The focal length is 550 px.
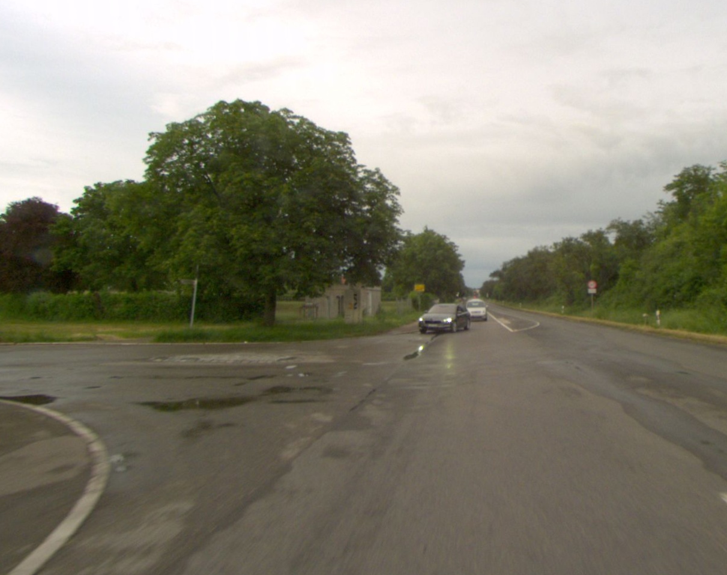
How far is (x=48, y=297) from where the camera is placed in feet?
148

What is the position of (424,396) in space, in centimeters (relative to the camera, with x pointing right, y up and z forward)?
(116, -193, 957)

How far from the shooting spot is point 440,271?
211 ft

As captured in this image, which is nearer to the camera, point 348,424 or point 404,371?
point 348,424

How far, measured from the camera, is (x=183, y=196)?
23.8 metres

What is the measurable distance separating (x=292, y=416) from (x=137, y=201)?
57.7 feet

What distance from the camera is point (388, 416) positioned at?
8046 millimetres

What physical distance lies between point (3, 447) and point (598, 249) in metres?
51.2

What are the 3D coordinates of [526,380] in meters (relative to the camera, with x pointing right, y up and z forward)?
(3.45, -1.93, 10.87)

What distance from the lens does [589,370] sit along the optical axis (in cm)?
1203

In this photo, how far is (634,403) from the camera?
26.0 feet

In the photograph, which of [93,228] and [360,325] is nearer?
[360,325]

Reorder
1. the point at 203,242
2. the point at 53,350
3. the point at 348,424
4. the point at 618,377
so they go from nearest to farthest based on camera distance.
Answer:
the point at 348,424 → the point at 618,377 → the point at 53,350 → the point at 203,242

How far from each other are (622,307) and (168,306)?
32709 mm

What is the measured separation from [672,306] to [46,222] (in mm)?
47318

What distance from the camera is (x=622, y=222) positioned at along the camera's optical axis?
52.0 metres

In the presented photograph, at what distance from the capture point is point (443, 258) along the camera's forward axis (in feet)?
209

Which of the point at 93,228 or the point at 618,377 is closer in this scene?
the point at 618,377

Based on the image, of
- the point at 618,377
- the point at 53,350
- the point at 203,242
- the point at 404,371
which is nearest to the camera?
the point at 618,377

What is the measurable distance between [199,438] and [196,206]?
1752 cm

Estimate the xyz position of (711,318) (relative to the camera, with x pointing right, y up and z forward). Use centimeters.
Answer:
(1588, -136, 2215)

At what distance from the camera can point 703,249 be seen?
28.0m

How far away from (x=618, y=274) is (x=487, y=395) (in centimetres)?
4531
